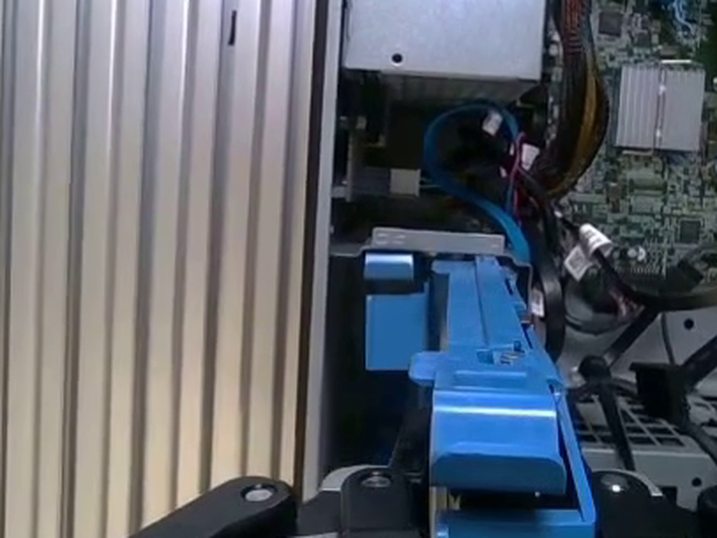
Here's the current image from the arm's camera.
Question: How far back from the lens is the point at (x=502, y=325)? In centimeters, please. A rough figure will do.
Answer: Around 16 cm.

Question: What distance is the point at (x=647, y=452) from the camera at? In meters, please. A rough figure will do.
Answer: Around 0.30 m.

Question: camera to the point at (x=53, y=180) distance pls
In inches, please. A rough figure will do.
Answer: Around 15 in.

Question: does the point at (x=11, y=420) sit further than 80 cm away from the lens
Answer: No.

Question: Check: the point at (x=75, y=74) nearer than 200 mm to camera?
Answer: No.

